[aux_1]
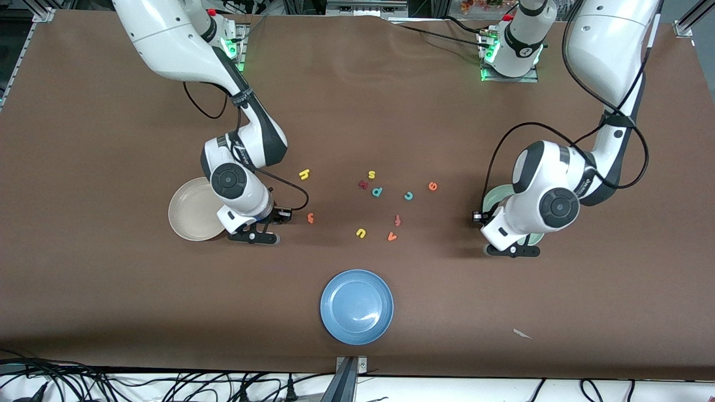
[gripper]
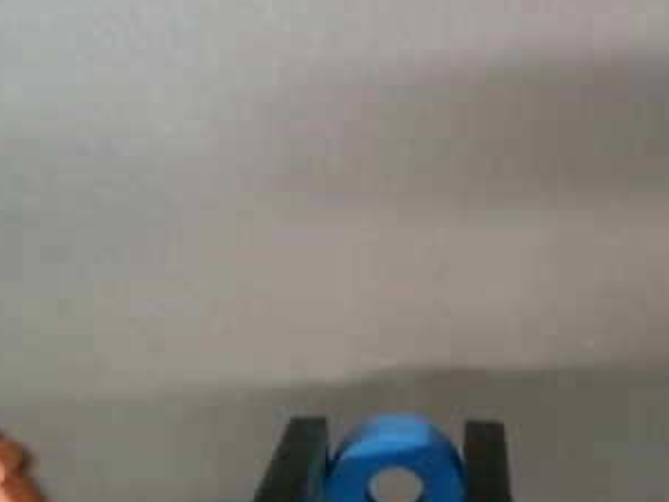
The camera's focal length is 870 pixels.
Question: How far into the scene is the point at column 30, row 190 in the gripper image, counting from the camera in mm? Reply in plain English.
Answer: The z-distance from the camera to the point at column 30, row 190 in the gripper image is 197 mm.

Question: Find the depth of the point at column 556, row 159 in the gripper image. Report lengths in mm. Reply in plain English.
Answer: Along the camera's viewing axis, the point at column 556, row 159 in the gripper image is 178 mm out.

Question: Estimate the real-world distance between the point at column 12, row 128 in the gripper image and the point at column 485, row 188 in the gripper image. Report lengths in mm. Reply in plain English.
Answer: distance from the point at column 12, row 128 in the gripper image to the point at column 485, row 188 in the gripper image is roughly 102 mm

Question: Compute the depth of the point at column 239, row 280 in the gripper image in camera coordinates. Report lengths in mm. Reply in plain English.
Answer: The point at column 239, row 280 in the gripper image lies at roughly 195 mm from the camera.

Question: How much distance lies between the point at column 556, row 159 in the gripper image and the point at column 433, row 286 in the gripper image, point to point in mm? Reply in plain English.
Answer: The actual distance between the point at column 556, row 159 in the gripper image and the point at column 433, row 286 in the gripper image is close to 38 mm.

